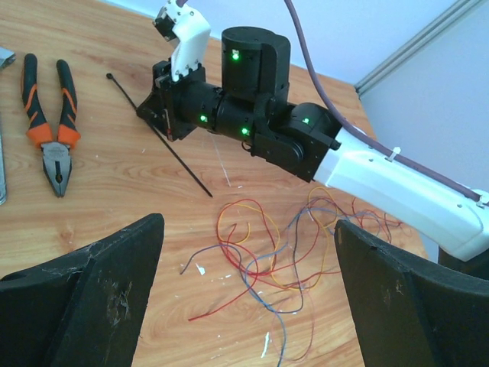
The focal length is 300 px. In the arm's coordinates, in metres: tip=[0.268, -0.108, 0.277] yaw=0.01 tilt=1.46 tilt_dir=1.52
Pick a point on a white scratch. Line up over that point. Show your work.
White scratch: at (267, 336)
Where the gripper would land: (134, 305)
Offset right in the picture ≈ 0.190 m
Offset up in the picture ≈ -0.017 m
Picture right, in the arm's axes = (cos(yaw), sin(yaw)) = (cos(0.01), sin(0.01)) = (1.000, 0.010)
Picture up, in the arm's axes = (-sin(yaw), cos(yaw)) = (-0.010, 1.000)
Move = offset right * picture right + offset up * picture up = 0.190 * (1.000, 0.010) + (-0.017) * (-0.010, 1.000) = (0.190, -0.015) m
Target = tip + move = (0.268, -0.108) + (0.190, -0.015) = (0.458, -0.123) m
Distance to move = sqrt(0.190^2 + (-0.015)^2) = 0.191 m
Lined up before moving (within 0.02 m)? 0.191 >= 0.02, so no
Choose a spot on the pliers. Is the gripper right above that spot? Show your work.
Pliers: at (56, 160)
Where the gripper would land: (134, 305)
Offset right in the picture ≈ -0.129 m
Offset up in the picture ≈ 0.144 m
Picture right, in the arm's axes = (cos(yaw), sin(yaw)) = (cos(0.01), sin(0.01)) = (1.000, 0.010)
Picture up, in the arm's axes = (-sin(yaw), cos(yaw)) = (-0.010, 1.000)
Move = offset right * picture right + offset up * picture up = -0.129 * (1.000, 0.010) + 0.144 * (-0.010, 1.000) = (-0.130, 0.143) m
Target = tip + move = (0.268, -0.108) + (-0.130, 0.143) = (0.138, 0.035) m
Distance to move = sqrt((-0.130)^2 + 0.143^2) = 0.193 m
Lined up (within 0.02 m)? 0.193 >= 0.02, so no
